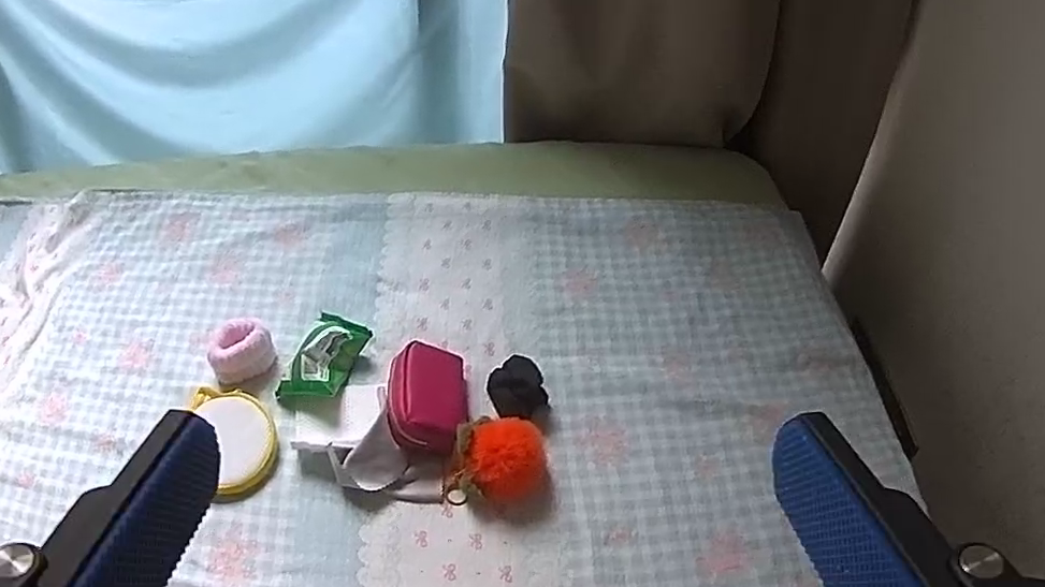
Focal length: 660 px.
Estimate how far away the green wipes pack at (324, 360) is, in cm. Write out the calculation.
Real size ≈ 9.6 cm
Edge pixels: (303, 401), (348, 318)
Size in pixels = √((348 − 303)² + (401 − 318)²) = 94 px
Distance from the camera = focal length × real size / size in pixels = 660 × 9.6 / 94 = 67.4 cm
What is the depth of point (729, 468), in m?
0.567
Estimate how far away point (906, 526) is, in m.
0.075
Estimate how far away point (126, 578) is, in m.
0.076
